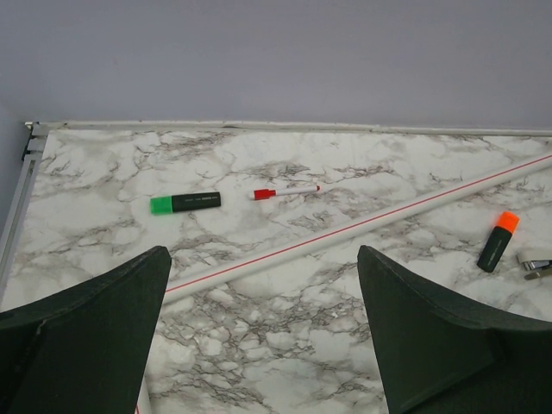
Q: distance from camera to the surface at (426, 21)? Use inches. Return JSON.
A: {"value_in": 16.5}
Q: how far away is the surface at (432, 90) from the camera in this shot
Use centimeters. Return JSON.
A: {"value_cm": 53.0}
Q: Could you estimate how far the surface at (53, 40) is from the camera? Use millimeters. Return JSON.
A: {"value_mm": 436}
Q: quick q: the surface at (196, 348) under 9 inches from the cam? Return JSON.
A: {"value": false}
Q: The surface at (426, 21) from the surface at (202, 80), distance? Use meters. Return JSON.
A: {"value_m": 0.315}
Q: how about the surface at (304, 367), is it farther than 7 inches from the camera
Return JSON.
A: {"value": true}
